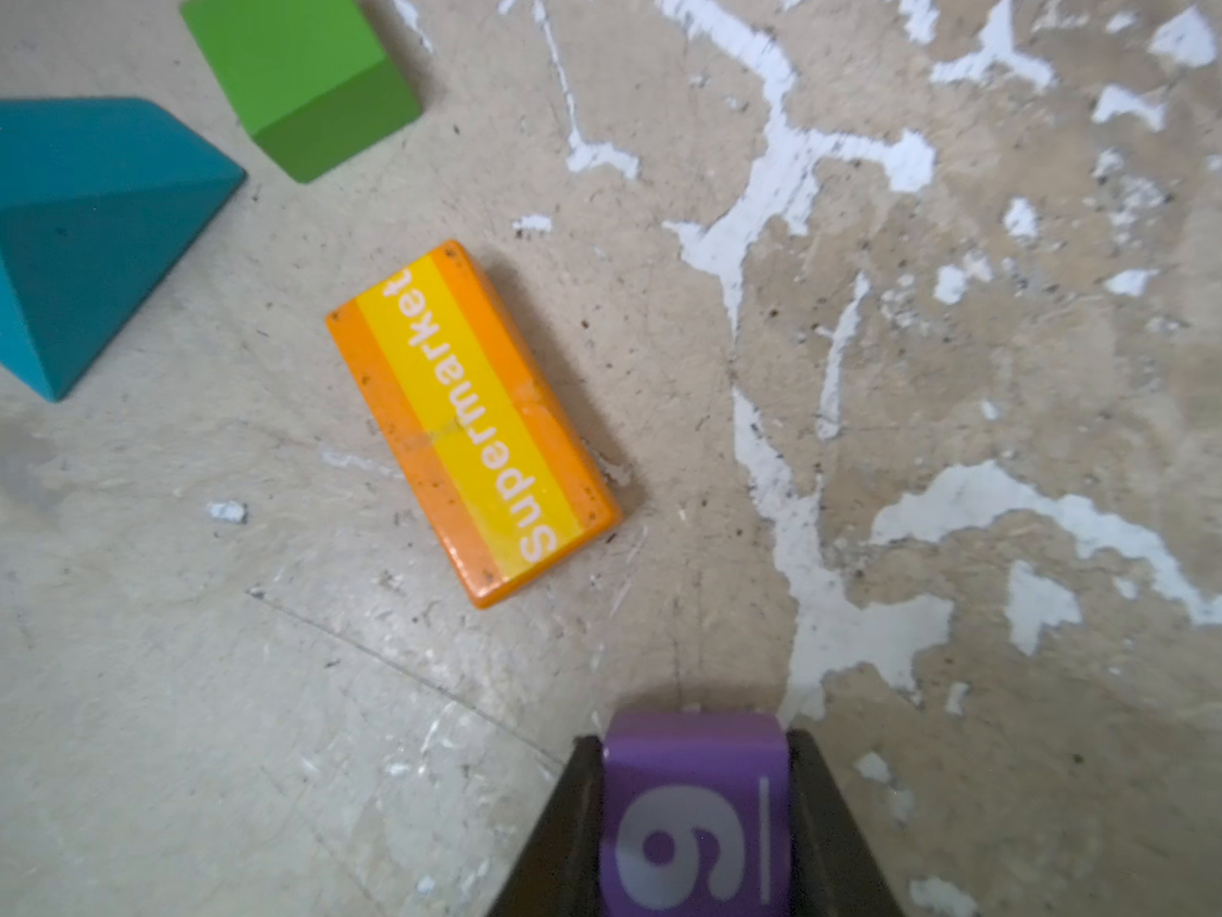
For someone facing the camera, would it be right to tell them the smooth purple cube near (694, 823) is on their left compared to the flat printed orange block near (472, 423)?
yes
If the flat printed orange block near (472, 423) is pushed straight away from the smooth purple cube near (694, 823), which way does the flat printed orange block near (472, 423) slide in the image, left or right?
left
